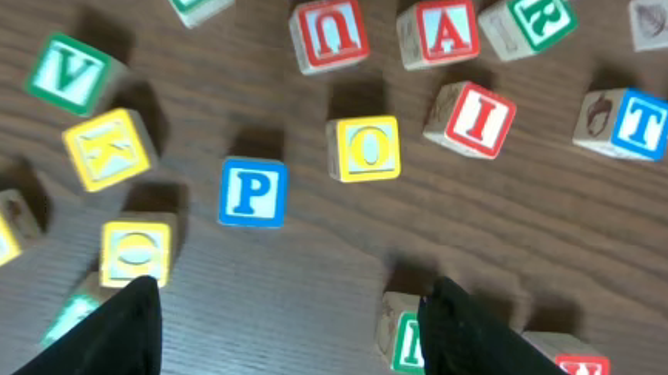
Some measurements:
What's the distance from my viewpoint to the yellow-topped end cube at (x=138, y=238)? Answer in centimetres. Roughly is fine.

23 cm

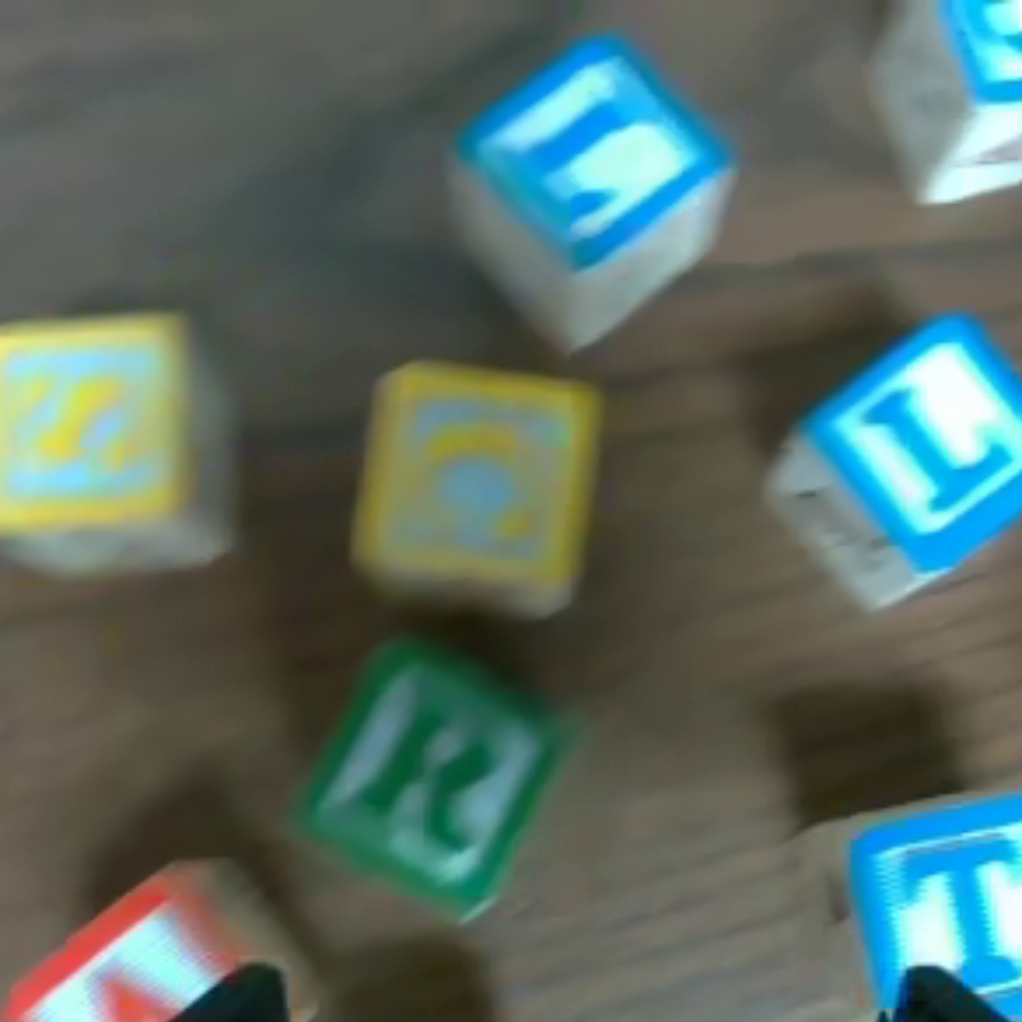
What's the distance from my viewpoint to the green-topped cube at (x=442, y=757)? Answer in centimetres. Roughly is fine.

16 cm

